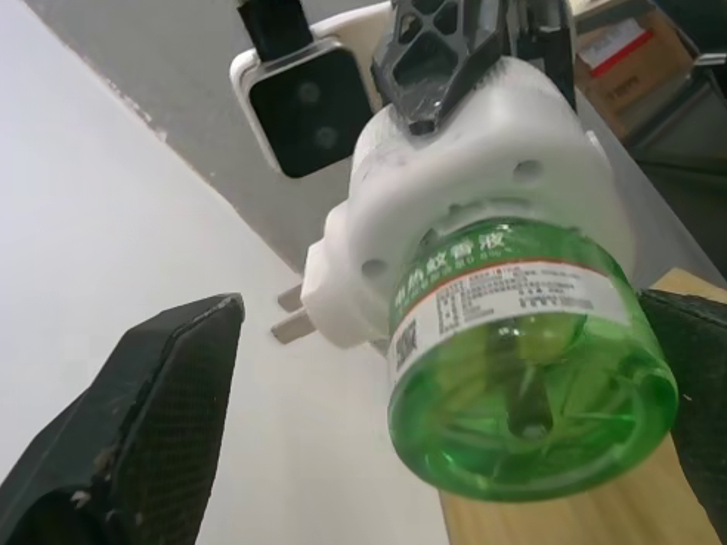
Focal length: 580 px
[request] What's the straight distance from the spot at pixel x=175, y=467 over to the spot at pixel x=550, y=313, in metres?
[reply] It's about 0.051 metres.
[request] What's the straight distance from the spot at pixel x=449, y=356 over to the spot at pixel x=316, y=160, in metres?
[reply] It's about 0.151 metres.
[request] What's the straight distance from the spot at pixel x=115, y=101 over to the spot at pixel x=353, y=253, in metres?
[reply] It's about 0.656 metres.
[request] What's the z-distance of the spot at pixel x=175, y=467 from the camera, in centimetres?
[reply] 7.2 centimetres or so.
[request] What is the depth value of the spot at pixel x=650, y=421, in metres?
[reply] Roughly 0.085 metres from the viewpoint.
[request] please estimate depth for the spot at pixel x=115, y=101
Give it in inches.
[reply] It's roughly 26.6 inches from the lens.
